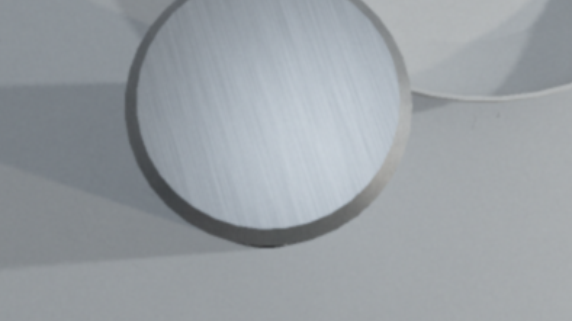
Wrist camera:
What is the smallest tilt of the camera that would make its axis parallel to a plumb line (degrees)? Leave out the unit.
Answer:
9
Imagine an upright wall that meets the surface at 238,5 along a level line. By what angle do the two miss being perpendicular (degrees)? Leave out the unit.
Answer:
0
